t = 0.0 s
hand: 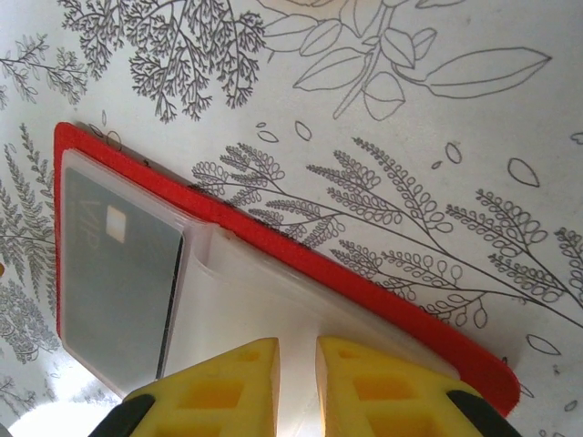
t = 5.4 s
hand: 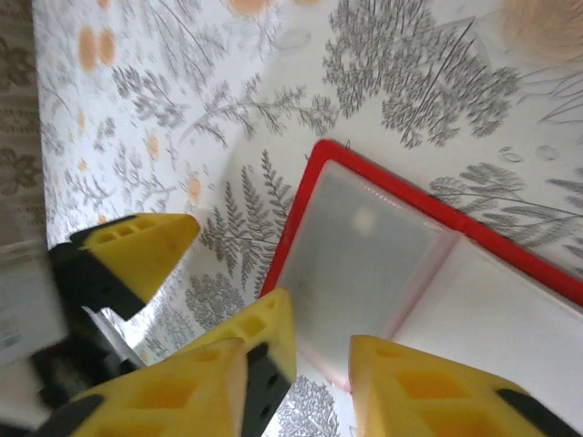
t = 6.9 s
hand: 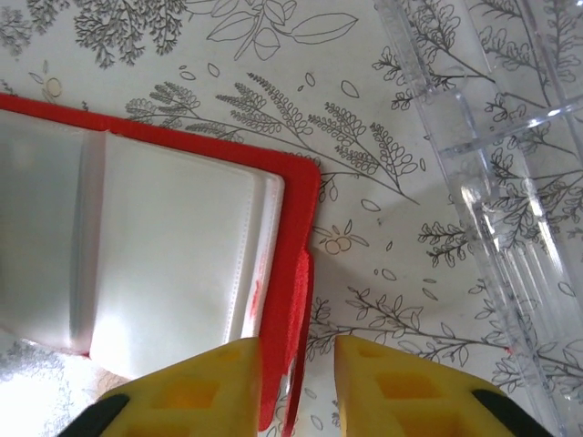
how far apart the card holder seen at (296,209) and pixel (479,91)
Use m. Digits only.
0.065

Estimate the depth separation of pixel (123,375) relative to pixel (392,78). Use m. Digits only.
0.047

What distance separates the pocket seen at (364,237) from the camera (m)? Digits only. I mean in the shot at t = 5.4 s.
0.160

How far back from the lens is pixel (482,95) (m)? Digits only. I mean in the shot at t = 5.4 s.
0.124

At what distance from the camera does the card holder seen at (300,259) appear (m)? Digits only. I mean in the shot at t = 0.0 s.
0.095

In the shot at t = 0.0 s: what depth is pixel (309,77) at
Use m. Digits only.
0.083

